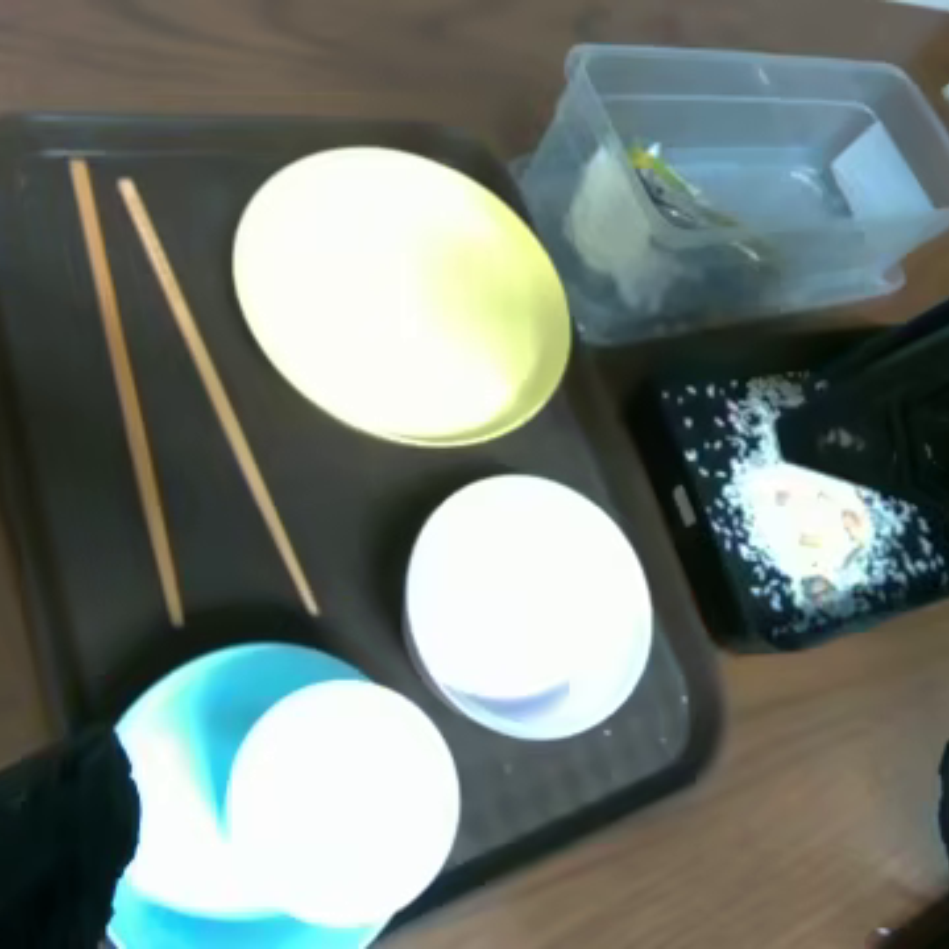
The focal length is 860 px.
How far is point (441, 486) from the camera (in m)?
0.438
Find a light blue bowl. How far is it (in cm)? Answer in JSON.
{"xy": [196, 713], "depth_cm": 32.2}
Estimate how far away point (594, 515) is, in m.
0.415
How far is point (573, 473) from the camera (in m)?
0.477
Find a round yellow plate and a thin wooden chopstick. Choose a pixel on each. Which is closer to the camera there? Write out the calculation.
Round yellow plate: at (396, 275), depth: about 47.4 cm
Thin wooden chopstick: at (125, 185), depth: about 42.7 cm
Compare the depths: 42.7 < 47.4
Answer: thin wooden chopstick
